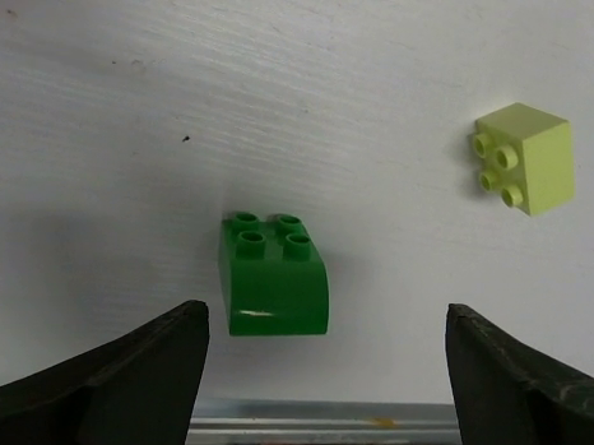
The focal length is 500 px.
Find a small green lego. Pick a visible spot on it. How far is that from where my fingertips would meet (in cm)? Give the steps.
Where the fingertips would meet: pixel (324, 313), depth: about 14.9 cm
Small green lego: pixel (523, 143), depth: about 17.2 cm
Ahead = object depth - fingertip depth = 17.2 - 14.9 = 2.3 cm
Right of the fingertips: about 6.8 cm
Down from the fingertips: about -5.6 cm
Distance = sqrt(ahead^2 + right^2 + down^2) = sqrt(2.3^2 + 6.8^2 + (-5.6)^2) = 9.1 cm
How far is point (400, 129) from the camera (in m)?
0.190
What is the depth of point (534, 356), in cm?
10.1
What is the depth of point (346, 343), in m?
0.232
